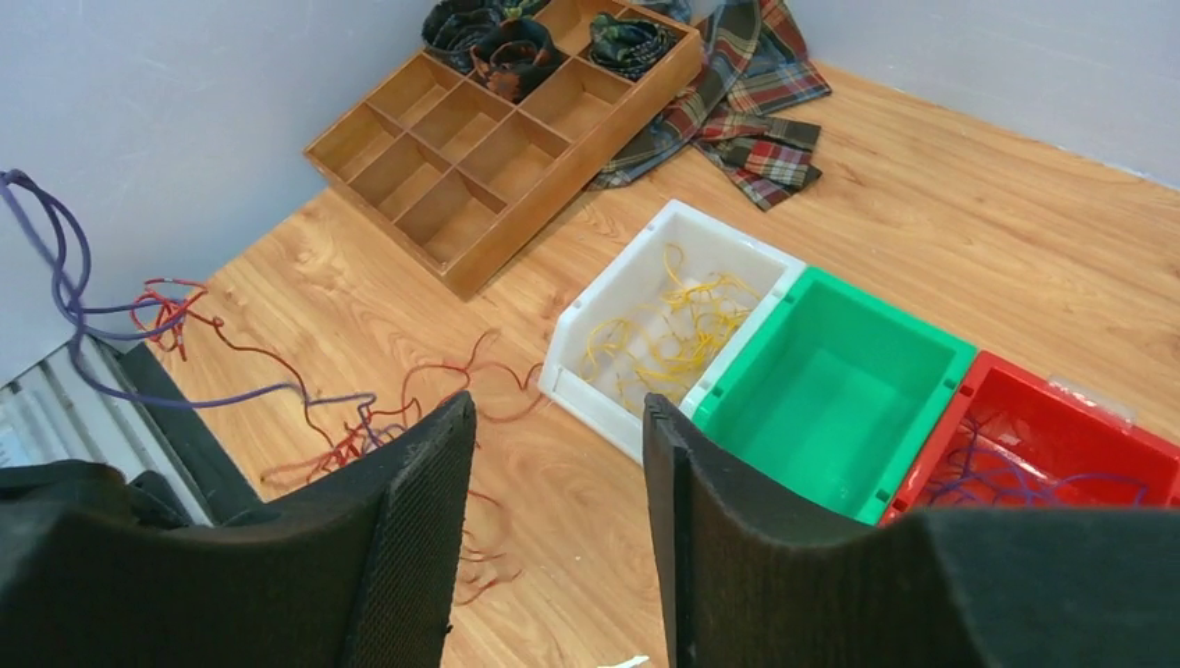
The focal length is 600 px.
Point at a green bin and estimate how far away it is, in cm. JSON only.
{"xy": [779, 420], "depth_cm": 45.3}
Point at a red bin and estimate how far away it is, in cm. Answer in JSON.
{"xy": [1106, 432], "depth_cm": 34.8}
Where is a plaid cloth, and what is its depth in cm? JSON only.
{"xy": [752, 84], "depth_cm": 64.0}
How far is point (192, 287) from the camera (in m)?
0.624
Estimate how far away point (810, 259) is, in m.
0.529
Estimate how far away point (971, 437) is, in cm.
42.4
